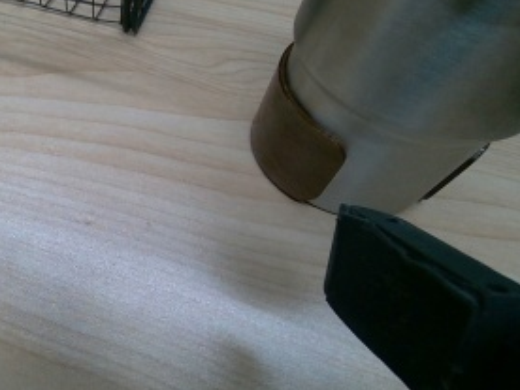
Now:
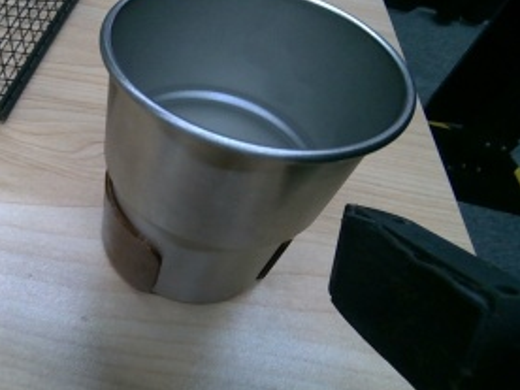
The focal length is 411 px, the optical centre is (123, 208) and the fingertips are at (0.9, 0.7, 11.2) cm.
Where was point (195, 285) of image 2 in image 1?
[360, 193]
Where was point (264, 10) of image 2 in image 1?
out of view
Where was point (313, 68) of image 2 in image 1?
out of view
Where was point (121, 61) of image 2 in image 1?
out of view
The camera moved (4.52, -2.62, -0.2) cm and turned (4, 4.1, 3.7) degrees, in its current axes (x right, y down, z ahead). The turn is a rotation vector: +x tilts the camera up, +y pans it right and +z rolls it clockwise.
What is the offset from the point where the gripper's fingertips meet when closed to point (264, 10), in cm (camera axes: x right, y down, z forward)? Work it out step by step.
Same point in image 1: out of view, so can't triangulate
Depth by eye: about 12.8 cm
Right of the camera = (x - centre x) * depth / focal length = (264 - 123) * 12.8 / 411 = 4.4 cm
Down from the camera = (y - centre y) * depth / focal length = (10 - 208) * 12.8 / 411 = -6.2 cm
From the fingertips = (right, down, depth) - fingertips = (4.4, -6.2, 12.8) - (0.9, 0.7, 11.2) = (3.5, -6.9, 1.6) cm
Between the fingers? no
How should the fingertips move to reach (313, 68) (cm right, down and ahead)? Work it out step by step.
Same point in image 1: out of view, so can't triangulate
Depth by eye: about 13.0 cm
Right of the camera = (x - centre x) * depth / focal length = (313 - 123) * 13.0 / 411 = 6.0 cm
Down from the camera = (y - centre y) * depth / focal length = (68 - 208) * 13.0 / 411 = -4.4 cm
From the fingertips = (right, down, depth) - fingertips = (6.0, -4.4, 13.0) - (0.9, 0.7, 11.2) = (5.1, -5.1, 1.8) cm
Between the fingers? no
